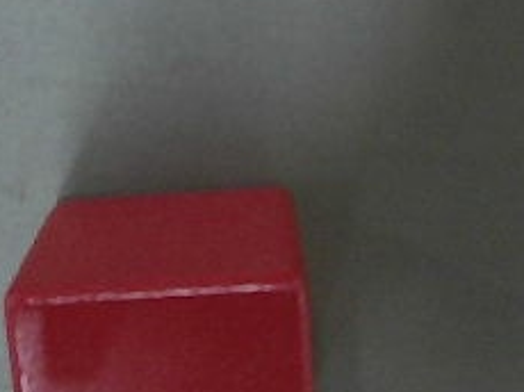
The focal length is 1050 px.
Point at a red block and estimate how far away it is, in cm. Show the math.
Pixel: (153, 306)
Edges: (14, 382), (310, 365)
Apparent size = √((310 − 14)² + (382 − 365)²) = 296 px
True size ≈ 4.7 cm
Distance = focal length × true size ÷ apparent size = 1050 × 4.7 ÷ 296 = 16.7 cm
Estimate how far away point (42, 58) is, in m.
0.206
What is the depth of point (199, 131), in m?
0.210
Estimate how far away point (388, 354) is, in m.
0.221
